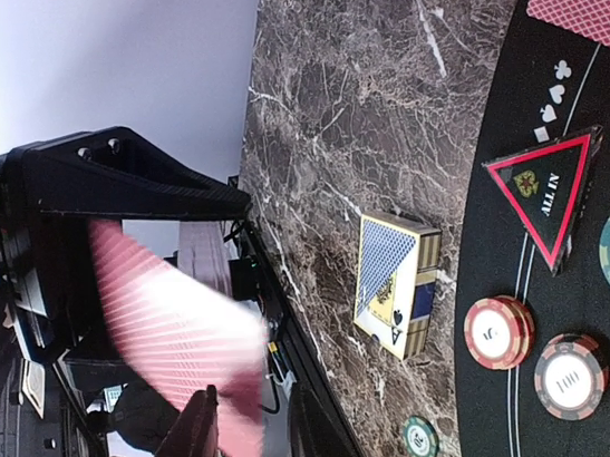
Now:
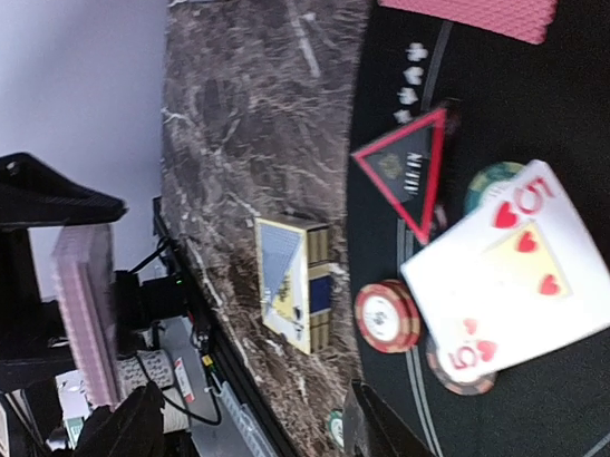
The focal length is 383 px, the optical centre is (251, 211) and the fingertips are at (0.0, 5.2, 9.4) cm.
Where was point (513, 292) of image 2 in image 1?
out of view
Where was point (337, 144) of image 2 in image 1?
[461, 150]
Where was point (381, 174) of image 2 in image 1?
[515, 190]
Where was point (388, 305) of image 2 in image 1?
[502, 322]
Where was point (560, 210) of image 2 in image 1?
out of view
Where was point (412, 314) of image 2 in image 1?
[524, 334]
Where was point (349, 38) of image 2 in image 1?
[485, 42]
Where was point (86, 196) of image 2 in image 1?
[206, 186]
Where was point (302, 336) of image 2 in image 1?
[399, 341]
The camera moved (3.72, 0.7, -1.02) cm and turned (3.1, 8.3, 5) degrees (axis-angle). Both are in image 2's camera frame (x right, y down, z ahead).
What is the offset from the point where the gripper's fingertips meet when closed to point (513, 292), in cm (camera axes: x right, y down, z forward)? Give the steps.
In image 1: out of view, so can't triangulate
Depth by eye: about 12.1 cm
Right of the camera: about 10.1 cm
Down from the camera: about 3.1 cm
From the fingertips = (right, down, depth) - fingertips = (10.1, 3.1, 12.1) - (0.0, 5.2, 9.4) = (10.1, -2.1, 2.7) cm
Between the fingers? no
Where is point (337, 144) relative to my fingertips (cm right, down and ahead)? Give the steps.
In image 1: (461, 150)
Lens distortion: too large to triangulate
Depth by eye: about 22.4 cm
Right of the camera: about 5.2 cm
Down from the camera: about -4.0 cm
From the fingertips = (right, down, depth) - fingertips = (5.2, -4.0, 22.4) - (0.0, 5.2, 9.4) = (5.2, -9.2, 13.0) cm
Between the fingers? no
